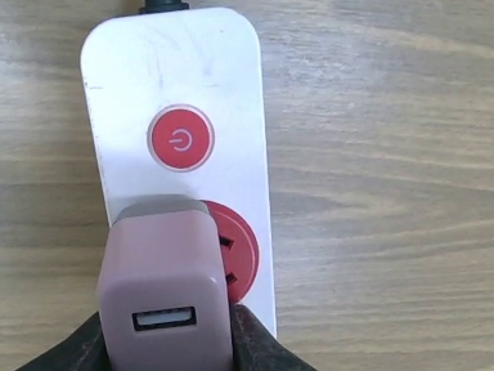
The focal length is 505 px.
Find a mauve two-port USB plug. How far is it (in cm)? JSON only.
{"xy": [166, 330], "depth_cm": 10.6}
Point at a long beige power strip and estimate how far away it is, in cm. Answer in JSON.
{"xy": [179, 97], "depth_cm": 12.2}
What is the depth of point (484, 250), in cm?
20.9
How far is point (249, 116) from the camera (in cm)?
12.7
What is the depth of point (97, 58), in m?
0.118
